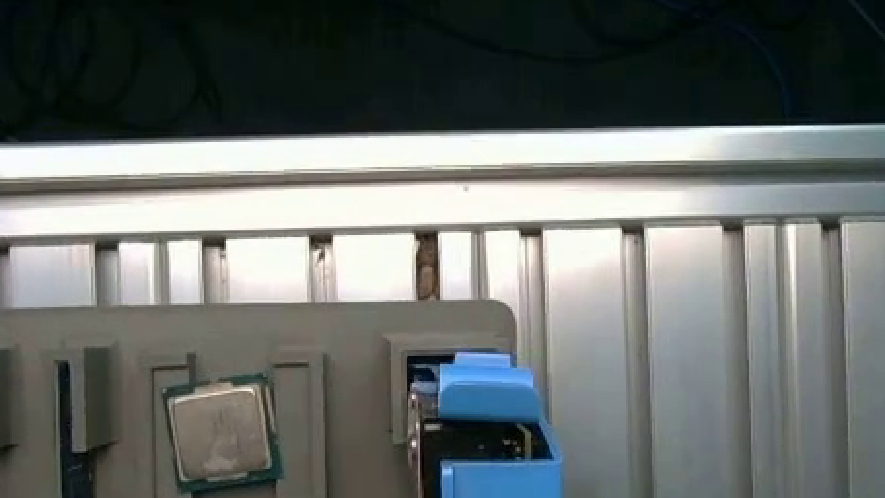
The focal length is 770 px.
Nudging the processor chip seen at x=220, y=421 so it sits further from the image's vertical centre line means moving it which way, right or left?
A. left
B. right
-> A. left
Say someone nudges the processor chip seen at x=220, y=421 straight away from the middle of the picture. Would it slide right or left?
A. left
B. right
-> A. left
